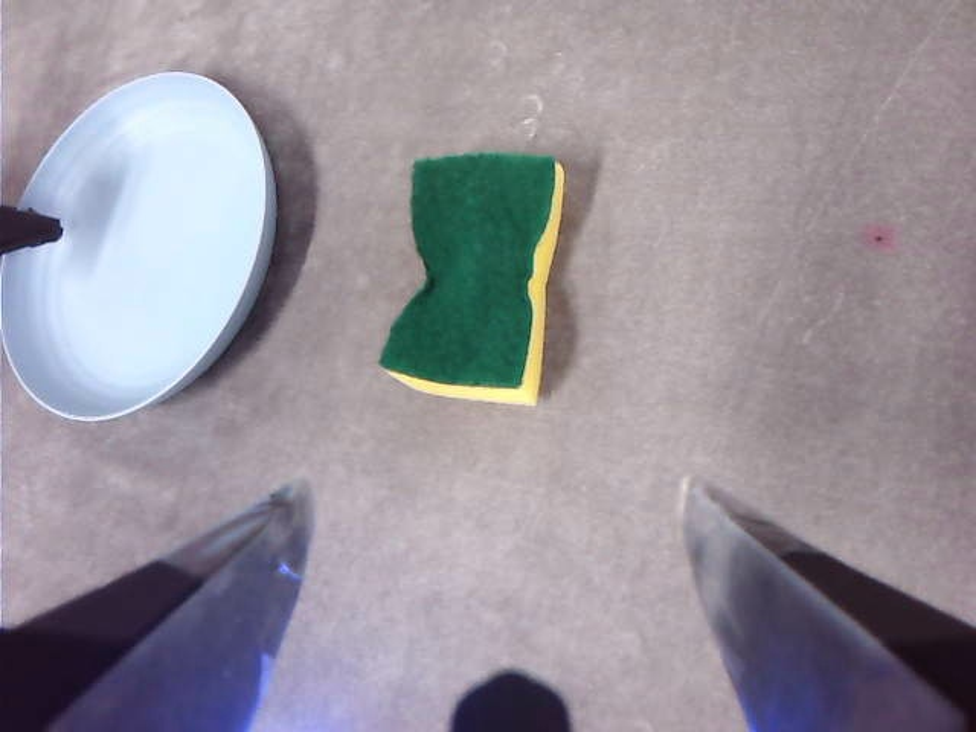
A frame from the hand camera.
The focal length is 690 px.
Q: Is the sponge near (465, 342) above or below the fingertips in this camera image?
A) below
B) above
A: B
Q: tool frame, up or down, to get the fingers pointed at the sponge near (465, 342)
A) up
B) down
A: B
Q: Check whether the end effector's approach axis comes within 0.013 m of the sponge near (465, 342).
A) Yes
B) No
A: B
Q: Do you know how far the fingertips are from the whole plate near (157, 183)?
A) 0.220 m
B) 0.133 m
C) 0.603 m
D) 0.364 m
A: D
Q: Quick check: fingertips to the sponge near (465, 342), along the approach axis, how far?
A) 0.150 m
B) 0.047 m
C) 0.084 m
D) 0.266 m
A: A
